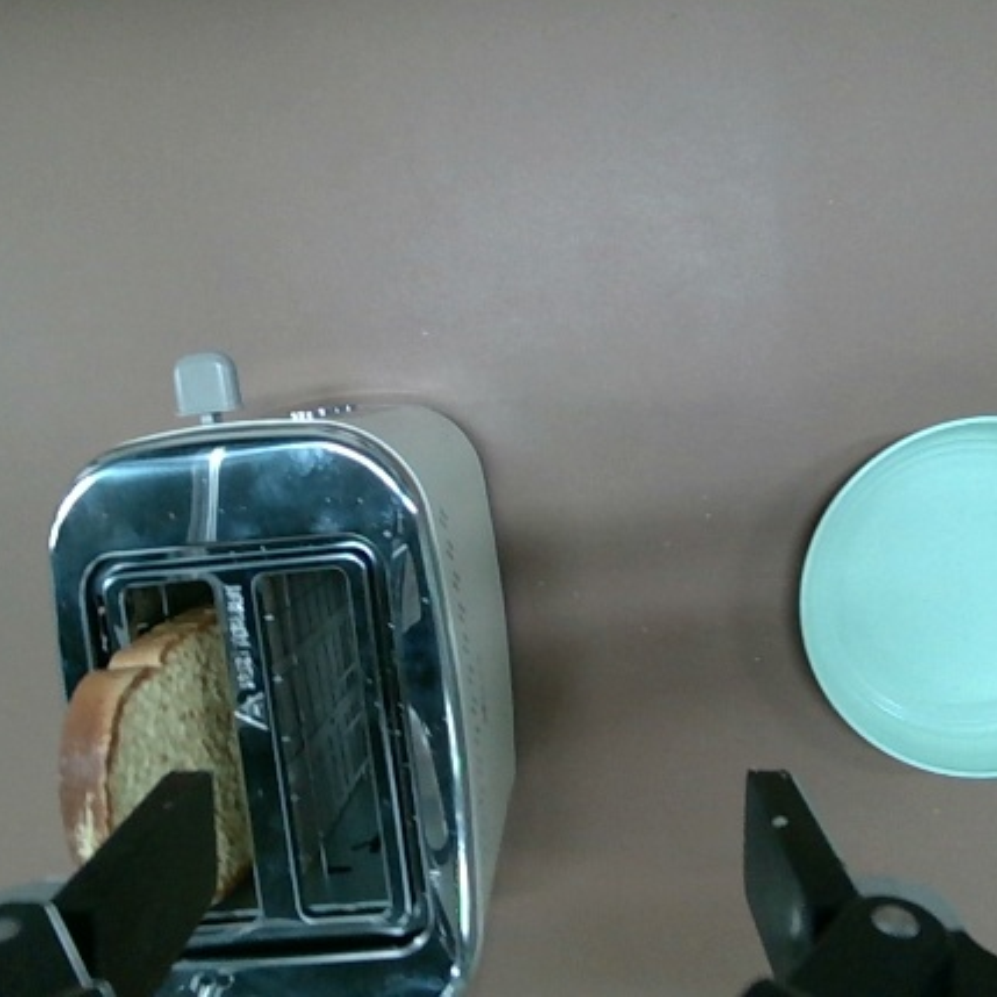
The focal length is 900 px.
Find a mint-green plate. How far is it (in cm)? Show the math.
Pixel: (988, 579)
Endpoints: (987, 417), (987, 775)
Apparent size = 775 - 417 = 358 px
Actual size ≈ 19.9 cm
Depth = focal length · actual size / apparent size = 900 · 19.9 / 358 = 50.0 cm
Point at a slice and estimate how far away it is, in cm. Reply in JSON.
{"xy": [147, 716], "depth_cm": 31.9}
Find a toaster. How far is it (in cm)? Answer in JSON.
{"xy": [333, 538], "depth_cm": 33.0}
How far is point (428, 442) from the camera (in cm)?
40.5
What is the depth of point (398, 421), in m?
0.405
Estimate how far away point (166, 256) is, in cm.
50.9
